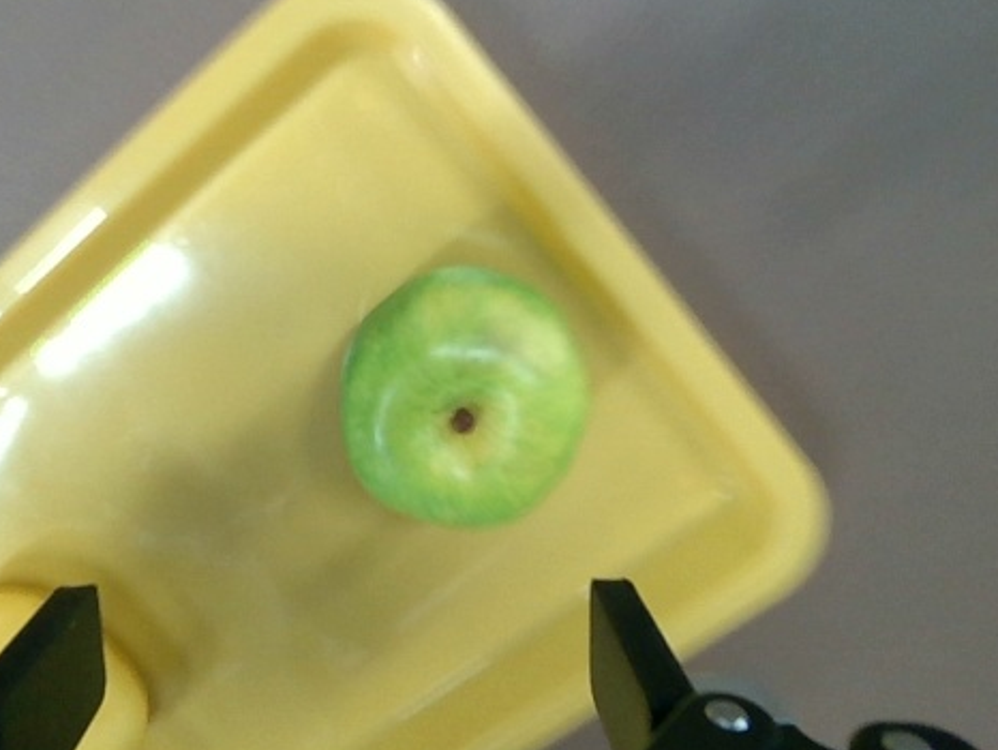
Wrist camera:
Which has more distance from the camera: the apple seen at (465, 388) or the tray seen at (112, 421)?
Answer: The tray.
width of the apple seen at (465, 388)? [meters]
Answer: Approximately 0.073 meters.
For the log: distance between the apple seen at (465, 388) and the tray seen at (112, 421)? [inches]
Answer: Approximately 6.1 inches.
